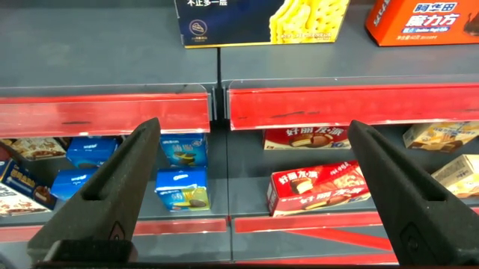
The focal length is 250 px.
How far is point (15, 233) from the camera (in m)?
0.53
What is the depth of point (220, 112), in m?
0.23
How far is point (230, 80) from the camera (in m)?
0.22
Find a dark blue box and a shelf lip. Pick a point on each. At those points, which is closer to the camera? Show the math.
Dark blue box: pixel (70, 179), depth ~ 46.3 cm
Shelf lip: pixel (293, 107), depth ~ 22.5 cm
Compare the depths: 22.5 < 46.3
Closer: shelf lip
